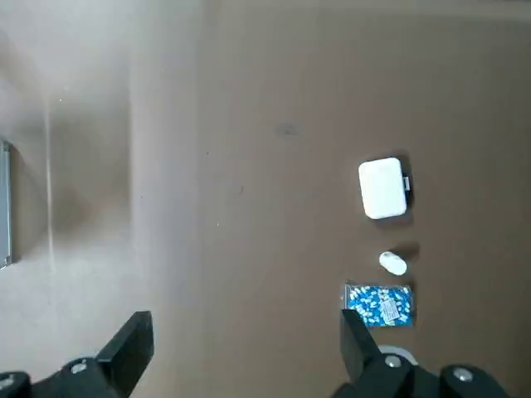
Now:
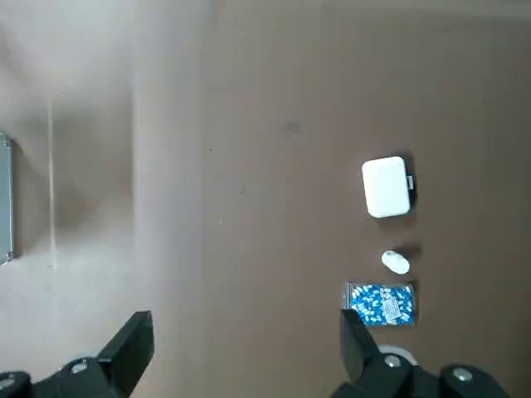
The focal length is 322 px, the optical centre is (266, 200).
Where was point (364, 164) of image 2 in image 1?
[361, 165]
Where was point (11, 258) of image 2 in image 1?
[9, 262]
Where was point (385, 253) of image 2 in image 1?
[382, 254]
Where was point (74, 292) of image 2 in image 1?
[72, 295]
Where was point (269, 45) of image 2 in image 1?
[264, 47]
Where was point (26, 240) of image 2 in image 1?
[24, 245]
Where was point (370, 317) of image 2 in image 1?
[368, 318]
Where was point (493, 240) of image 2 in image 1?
[490, 240]
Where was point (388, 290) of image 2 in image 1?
[386, 291]
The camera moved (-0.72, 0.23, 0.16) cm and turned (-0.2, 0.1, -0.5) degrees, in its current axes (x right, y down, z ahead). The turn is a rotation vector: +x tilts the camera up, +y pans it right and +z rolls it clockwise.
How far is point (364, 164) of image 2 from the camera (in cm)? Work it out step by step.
Same point in image 1: (361, 165)
Lens distortion: small
With the camera's turn undone = (361, 165) rotated by (0.2, -0.1, 0.5) degrees = (361, 165)
Disparity in x = 361 − 364 = -3 px, too small to triangulate
Depth ≈ 60.9 cm
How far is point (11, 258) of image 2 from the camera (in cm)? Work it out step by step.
Same point in image 1: (9, 262)
Lens distortion: small
With the camera's turn undone = (9, 262) rotated by (0.2, -0.1, 0.5) degrees = (8, 259)
Disparity in x = 8 − 11 = -3 px, too small to triangulate
Depth ≈ 62.6 cm
